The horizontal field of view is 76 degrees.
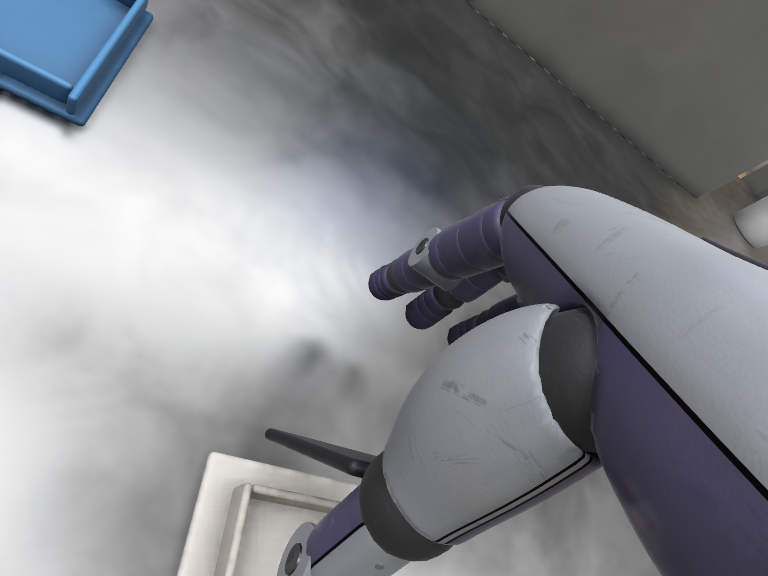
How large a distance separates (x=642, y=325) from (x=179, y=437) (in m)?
0.17

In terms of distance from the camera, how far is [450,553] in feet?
0.74

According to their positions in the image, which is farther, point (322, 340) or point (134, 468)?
point (322, 340)

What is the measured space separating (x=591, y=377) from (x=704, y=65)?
69.1 cm

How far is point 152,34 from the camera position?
259 mm

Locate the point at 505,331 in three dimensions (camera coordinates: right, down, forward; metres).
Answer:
(0.021, 0.008, 0.085)

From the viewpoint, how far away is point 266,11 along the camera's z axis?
0.33 metres

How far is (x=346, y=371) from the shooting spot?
0.24m

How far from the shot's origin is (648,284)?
2.87 inches

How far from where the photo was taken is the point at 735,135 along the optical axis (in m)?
0.67

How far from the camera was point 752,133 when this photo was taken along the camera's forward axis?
0.67 m

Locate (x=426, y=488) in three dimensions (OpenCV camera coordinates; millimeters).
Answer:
(8, 38, 92)

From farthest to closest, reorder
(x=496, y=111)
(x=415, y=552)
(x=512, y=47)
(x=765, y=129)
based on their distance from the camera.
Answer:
(x=765, y=129), (x=512, y=47), (x=496, y=111), (x=415, y=552)

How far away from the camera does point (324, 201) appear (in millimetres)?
280

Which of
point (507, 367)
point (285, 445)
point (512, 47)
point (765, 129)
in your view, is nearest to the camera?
point (507, 367)

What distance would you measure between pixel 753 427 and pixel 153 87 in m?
0.27

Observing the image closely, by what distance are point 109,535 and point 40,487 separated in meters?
0.03

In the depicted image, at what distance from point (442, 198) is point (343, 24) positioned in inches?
6.24

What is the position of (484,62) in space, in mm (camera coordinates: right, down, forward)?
(104, -234, 509)

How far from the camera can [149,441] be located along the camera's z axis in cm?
17.4

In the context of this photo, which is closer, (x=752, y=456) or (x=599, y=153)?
(x=752, y=456)

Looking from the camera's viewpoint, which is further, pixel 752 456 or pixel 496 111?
pixel 496 111

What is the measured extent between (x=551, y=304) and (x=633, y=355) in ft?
0.08
